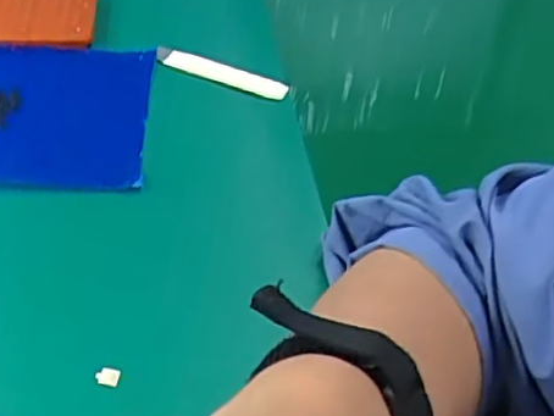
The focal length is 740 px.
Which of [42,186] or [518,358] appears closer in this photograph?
[518,358]

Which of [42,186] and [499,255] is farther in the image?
[42,186]

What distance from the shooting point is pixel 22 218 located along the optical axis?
1.354 feet

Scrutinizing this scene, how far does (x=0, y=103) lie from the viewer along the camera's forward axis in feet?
1.54

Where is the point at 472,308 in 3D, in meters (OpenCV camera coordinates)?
(0.078, 0.040, 0.300)

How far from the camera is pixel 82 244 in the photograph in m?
0.42

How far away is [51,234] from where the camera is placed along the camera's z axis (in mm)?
416

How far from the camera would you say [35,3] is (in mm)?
531

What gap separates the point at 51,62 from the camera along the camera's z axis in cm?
49.9

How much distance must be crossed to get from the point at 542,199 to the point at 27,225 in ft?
0.89

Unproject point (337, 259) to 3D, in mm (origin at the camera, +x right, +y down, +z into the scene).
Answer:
(31, 27, 387)

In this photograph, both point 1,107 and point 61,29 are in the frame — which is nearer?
point 1,107

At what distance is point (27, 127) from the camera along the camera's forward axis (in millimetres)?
454

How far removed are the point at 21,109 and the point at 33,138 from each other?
3.2 centimetres

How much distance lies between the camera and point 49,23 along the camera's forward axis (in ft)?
1.70

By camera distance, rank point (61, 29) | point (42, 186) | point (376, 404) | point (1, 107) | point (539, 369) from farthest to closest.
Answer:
1. point (61, 29)
2. point (1, 107)
3. point (42, 186)
4. point (539, 369)
5. point (376, 404)

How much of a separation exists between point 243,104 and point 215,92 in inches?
0.83

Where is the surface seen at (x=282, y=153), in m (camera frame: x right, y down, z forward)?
(0.003, -0.036, 0.477)

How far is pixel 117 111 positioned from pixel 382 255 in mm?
215

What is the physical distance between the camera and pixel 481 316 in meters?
0.30

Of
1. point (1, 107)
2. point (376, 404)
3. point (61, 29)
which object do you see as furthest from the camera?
point (61, 29)

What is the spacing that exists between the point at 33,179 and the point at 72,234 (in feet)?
0.13

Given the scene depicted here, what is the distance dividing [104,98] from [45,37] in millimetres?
88
